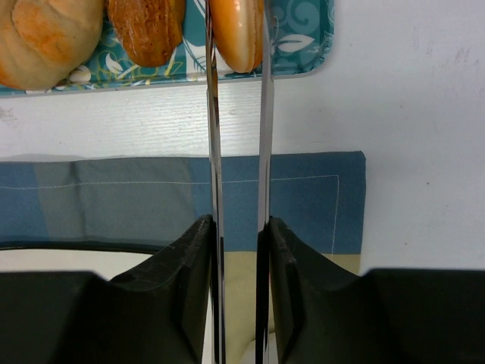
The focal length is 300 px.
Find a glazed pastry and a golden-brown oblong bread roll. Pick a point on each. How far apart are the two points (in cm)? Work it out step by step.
Glazed pastry: pixel (147, 26), depth ≈ 20.7 cm
Golden-brown oblong bread roll: pixel (48, 36), depth ≈ 20.0 cm
Gap across the image ≈ 6.6 cm
Depth gap = 20.7 - 20.0 = 0.7 cm
Straight-line distance = sqrt(gap across the image^2 + depth gap^2) = sqrt(6.6^2 + 0.7^2) = 6.6 cm
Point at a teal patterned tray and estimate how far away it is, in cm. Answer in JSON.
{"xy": [304, 39], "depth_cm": 21.7}
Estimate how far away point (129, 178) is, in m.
0.253
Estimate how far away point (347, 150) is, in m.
0.231
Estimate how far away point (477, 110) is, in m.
0.216
